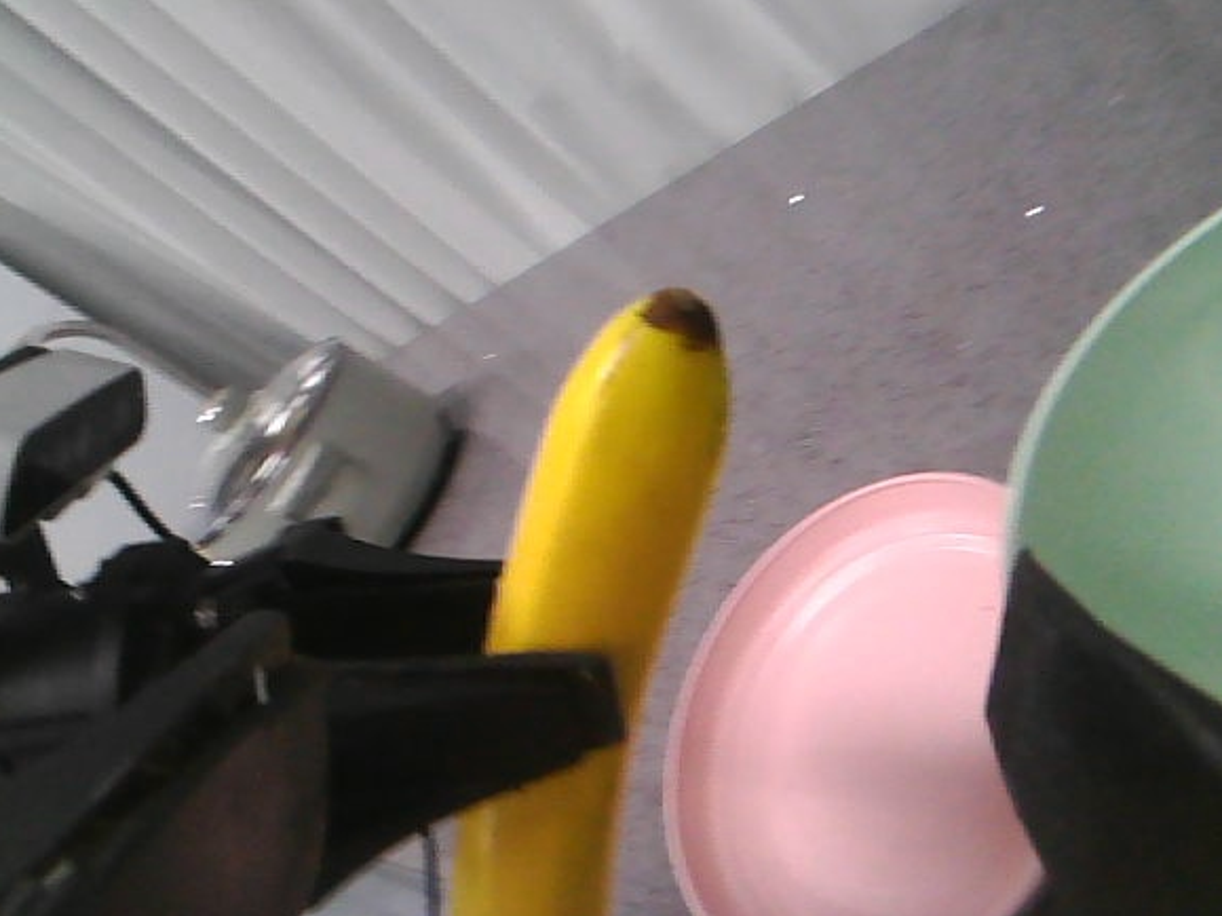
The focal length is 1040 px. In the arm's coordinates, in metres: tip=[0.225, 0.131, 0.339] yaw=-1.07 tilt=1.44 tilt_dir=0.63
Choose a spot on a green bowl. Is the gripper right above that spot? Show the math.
Green bowl: at (1163, 459)
Where the gripper would land: below the picture
Gap right in the picture ≈ 0.041 m
Gap up in the picture ≈ 0.161 m
Picture right, in the arm's axes = (cos(yaw), sin(yaw)) = (cos(-1.07), sin(-1.07)) = (0.480, -0.877)
Picture up, in the arm's axes = (-sin(yaw), cos(yaw)) = (0.877, 0.480)
Move = gap right × picture right + gap up × picture up = 0.041 × (0.480, -0.877) + 0.161 × (0.877, 0.480) = (0.161, 0.041) m
Goal = tip + move = (0.225, 0.131) + (0.161, 0.041) = (0.386, 0.172) m
Distance to move = √(0.161² + 0.041²) = 0.166 m
Lined up (within 0.02 m)? 0.166 ≥ 0.02, so no
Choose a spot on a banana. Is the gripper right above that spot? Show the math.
Banana: at (632, 440)
Where the gripper would land: below the picture
Gap right in the picture ≈ -0.012 m
Gap up in the picture ≈ 0.069 m
Picture right, in the arm's axes = (cos(yaw), sin(yaw)) = (cos(-1.07), sin(-1.07)) = (0.480, -0.877)
Picture up, in the arm's axes = (-sin(yaw), cos(yaw)) = (0.877, 0.480)
Move = gap right × picture right + gap up × picture up = -0.012 × (0.480, -0.877) + 0.069 × (0.877, 0.480) = (0.055, 0.044) m
Goal = tip + move = (0.225, 0.131) + (0.055, 0.044) = (0.280, 0.175) m
Distance to move = √(0.055² + 0.044²) = 0.070 m
Lined up (within 0.02 m)? 0.070 ≥ 0.02, so no
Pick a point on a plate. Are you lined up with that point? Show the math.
Plate: at (834, 792)
Where the gripper would land: below the picture
Gap right in the picture ≈ -0.130 m
Gap up in the picture ≈ 0.179 m
Picture right, in the arm's axes = (cos(yaw), sin(yaw)) = (cos(-1.07), sin(-1.07)) = (0.480, -0.877)
Picture up, in the arm's axes = (-sin(yaw), cos(yaw)) = (0.877, 0.480)
Move = gap right × picture right + gap up × picture up = -0.130 × (0.480, -0.877) + 0.179 × (0.877, 0.480) = (0.095, 0.200) m
Goal = tip + move = (0.225, 0.131) + (0.095, 0.200) = (0.320, 0.331) m
Distance to move = √(0.095² + 0.200²) = 0.221 m
Lined up (within 0.02 m)? 0.221 ≥ 0.02, so no
